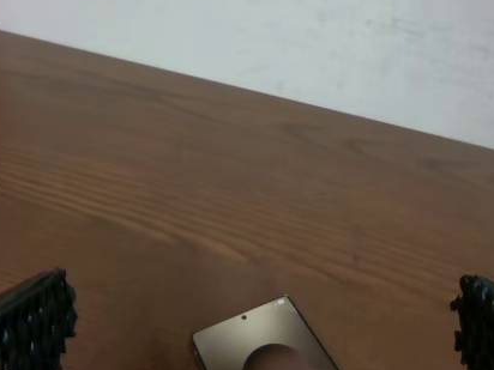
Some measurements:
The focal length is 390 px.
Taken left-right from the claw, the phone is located 0.6 cm left.
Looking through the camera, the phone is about 25.4 cm away.
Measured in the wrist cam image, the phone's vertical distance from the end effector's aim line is 14.8 cm down.
